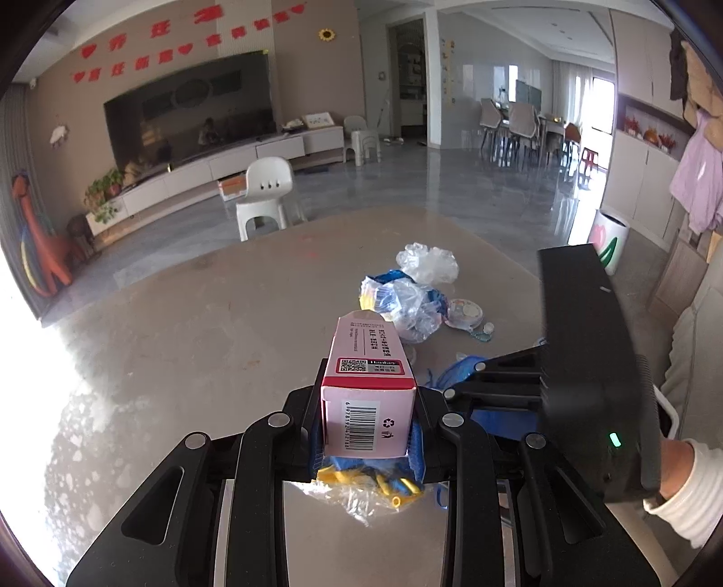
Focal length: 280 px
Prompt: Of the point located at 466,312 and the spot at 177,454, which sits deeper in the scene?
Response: The point located at 466,312.

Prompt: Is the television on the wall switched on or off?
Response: It appears to be off.

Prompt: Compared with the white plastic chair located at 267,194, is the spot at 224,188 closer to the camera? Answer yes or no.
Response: No.

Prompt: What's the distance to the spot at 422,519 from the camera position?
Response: 179 millimeters.

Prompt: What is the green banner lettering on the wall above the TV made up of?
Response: The lettering is red, not green.

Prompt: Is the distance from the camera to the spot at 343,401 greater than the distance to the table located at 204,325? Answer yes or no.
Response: No.

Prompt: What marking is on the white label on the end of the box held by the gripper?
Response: The white label has a barcode made of dark vertical lines.

